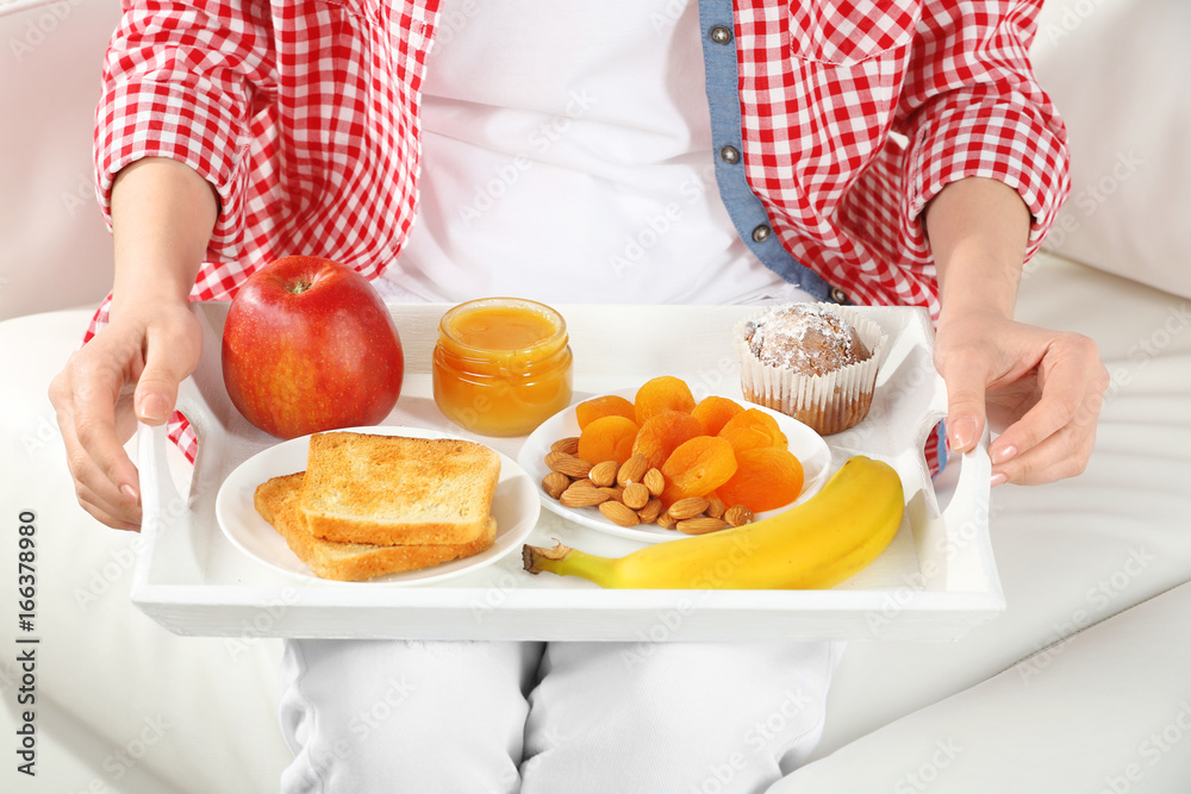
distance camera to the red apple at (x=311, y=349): 75.9 centimetres
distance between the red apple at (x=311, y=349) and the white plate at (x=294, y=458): 5.3 centimetres
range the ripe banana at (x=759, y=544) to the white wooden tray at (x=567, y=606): 9.0 centimetres
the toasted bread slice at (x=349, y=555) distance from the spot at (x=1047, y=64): 65.8 centimetres
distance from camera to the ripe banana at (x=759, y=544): 69.1 centimetres
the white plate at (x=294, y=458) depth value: 75.5 centimetres
